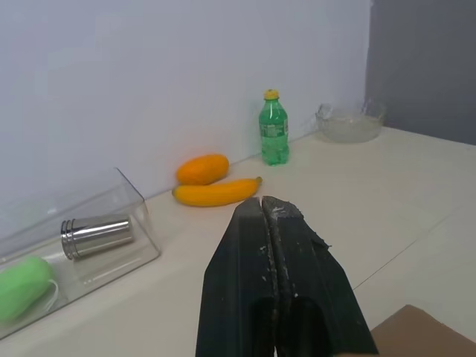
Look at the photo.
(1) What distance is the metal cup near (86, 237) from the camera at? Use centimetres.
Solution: approximately 44.9 centimetres
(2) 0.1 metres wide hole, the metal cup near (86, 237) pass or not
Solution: yep
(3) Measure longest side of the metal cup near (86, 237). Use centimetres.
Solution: approximately 10.3 centimetres
